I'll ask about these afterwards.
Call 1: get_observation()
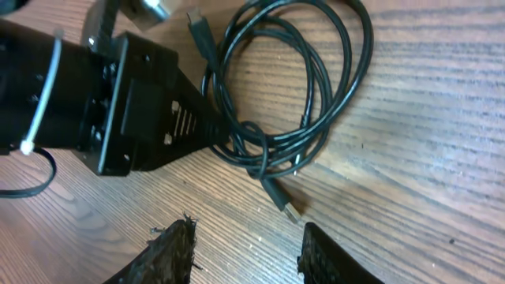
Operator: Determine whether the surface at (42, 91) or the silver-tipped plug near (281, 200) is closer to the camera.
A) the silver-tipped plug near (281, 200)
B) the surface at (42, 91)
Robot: B
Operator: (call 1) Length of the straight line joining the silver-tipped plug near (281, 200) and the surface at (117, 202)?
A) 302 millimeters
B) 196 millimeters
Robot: B
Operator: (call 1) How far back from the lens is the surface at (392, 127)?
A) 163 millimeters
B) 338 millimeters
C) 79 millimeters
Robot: A
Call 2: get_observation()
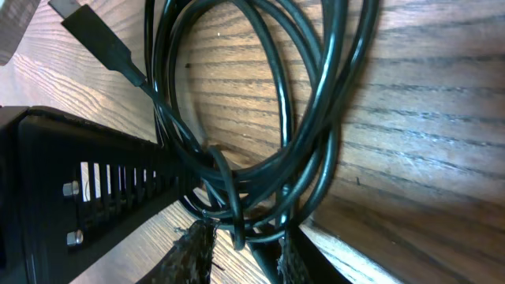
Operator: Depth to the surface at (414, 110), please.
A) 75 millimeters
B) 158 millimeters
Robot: A
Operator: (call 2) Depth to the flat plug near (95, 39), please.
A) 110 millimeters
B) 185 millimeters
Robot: A
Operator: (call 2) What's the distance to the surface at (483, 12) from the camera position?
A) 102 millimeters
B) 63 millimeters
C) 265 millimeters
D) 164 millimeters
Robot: B
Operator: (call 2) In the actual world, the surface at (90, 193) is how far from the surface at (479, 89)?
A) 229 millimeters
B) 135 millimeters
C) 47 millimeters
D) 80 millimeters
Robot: B
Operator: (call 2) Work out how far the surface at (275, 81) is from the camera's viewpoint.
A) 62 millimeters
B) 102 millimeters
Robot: B
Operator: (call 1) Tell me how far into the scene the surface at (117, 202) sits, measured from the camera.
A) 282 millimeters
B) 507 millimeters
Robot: A
